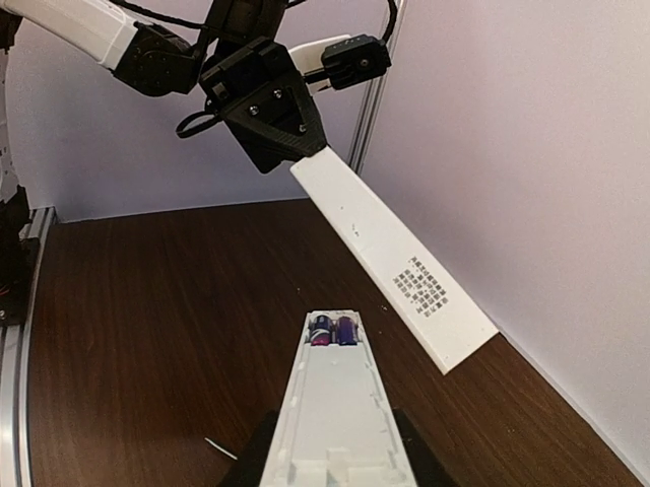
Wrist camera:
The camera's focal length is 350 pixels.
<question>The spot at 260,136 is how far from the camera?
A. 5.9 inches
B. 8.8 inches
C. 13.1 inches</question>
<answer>B. 8.8 inches</answer>
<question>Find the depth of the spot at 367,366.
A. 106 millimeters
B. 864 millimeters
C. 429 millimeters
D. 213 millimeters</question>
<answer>A. 106 millimeters</answer>
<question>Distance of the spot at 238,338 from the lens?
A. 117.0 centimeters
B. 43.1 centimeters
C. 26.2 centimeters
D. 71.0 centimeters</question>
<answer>B. 43.1 centimeters</answer>
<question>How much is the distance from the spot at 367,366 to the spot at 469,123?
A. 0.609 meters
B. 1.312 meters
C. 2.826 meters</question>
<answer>A. 0.609 meters</answer>
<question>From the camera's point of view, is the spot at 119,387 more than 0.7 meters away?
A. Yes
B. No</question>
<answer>B. No</answer>
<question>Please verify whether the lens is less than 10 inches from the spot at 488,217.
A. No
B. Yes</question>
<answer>A. No</answer>
